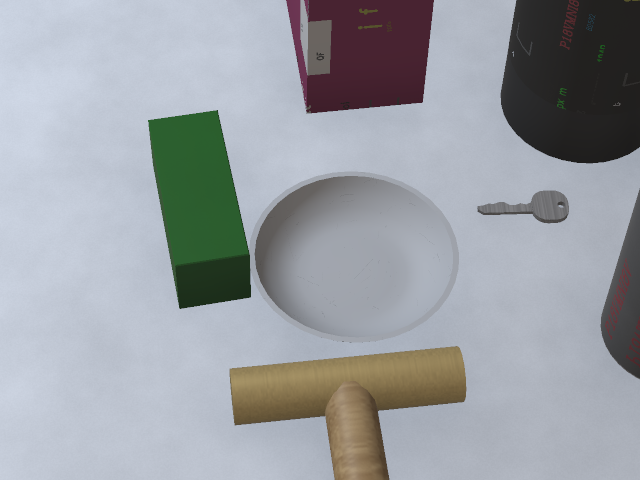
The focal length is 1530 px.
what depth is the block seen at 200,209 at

0.760 m.

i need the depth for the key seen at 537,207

0.809 m.

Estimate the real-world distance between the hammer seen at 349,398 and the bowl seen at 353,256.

0.099 m.

